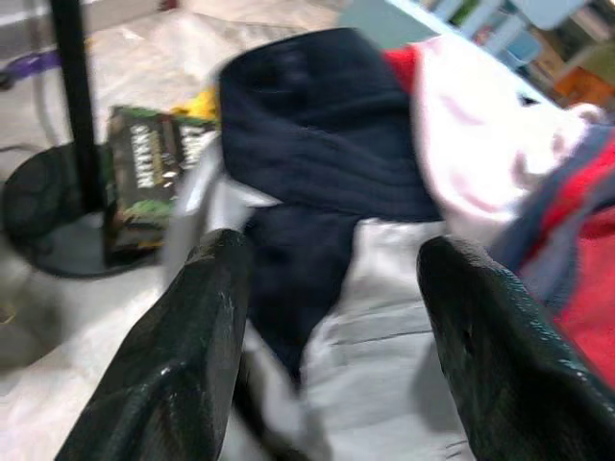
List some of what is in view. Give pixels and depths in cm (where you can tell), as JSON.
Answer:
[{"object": "pale grey garment", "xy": [375, 355], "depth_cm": 16.0}, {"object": "small dark printed box", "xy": [153, 172], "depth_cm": 68.6}, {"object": "dark navy knit garment", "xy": [317, 133]}]

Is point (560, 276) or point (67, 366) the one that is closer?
point (560, 276)

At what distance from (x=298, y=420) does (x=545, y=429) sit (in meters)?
0.12

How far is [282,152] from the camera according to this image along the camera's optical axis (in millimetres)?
183

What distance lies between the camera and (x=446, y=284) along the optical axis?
0.283 feet

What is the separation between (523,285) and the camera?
0.238 ft

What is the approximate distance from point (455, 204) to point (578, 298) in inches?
2.26

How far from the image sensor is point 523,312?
0.209 feet

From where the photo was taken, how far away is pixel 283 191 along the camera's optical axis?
181 mm

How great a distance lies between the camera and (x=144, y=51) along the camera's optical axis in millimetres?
1086

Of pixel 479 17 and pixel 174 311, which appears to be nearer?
pixel 174 311

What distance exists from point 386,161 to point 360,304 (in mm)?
69

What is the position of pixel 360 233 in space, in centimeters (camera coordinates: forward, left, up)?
(17.3, -2.3, -0.2)

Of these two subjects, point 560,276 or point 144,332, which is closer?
point 144,332

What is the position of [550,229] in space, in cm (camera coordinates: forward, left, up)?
(16.0, -9.9, 0.0)

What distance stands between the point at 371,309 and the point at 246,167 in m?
0.09

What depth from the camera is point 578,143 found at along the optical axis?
0.18m

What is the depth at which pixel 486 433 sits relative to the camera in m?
0.07
